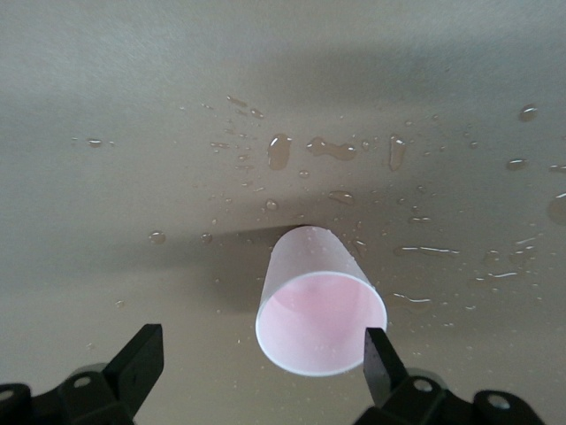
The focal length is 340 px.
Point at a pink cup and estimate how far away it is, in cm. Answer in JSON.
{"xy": [323, 332], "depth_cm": 24.0}
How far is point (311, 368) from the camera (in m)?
0.223
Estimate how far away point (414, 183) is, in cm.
25.6
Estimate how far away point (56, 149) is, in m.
0.235
